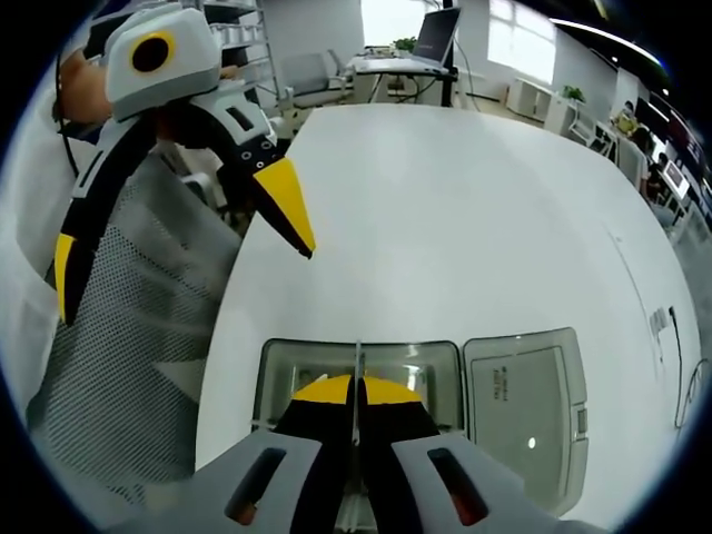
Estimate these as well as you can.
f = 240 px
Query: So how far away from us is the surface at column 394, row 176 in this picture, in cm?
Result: It's roughly 30.0cm from the lens.
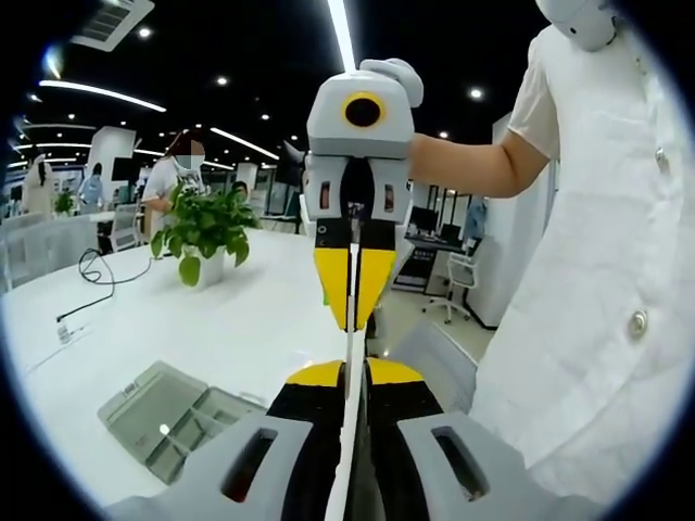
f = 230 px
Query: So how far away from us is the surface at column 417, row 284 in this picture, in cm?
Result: It's roughly 300.7cm from the lens.
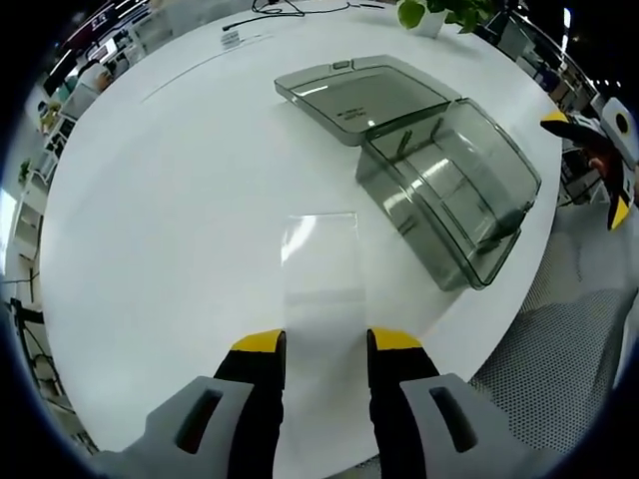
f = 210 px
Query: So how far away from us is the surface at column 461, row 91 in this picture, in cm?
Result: It's roughly 22.7cm from the lens.
